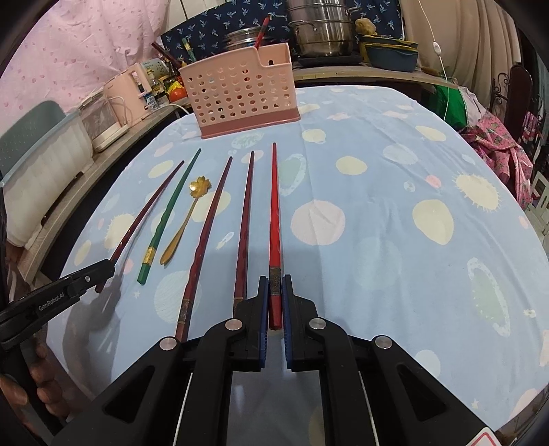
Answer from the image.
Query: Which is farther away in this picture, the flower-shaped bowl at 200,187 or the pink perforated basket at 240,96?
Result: Of the flower-shaped bowl at 200,187 and the pink perforated basket at 240,96, the more remote from the camera is the pink perforated basket.
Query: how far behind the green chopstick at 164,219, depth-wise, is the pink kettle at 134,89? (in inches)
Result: The pink kettle at 134,89 is more remote from the camera than the green chopstick at 164,219 by 13.2 in.
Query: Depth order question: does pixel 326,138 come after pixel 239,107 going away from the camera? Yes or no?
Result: no
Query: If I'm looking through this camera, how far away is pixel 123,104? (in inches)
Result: The camera sees pixel 123,104 at a depth of 21.6 in.
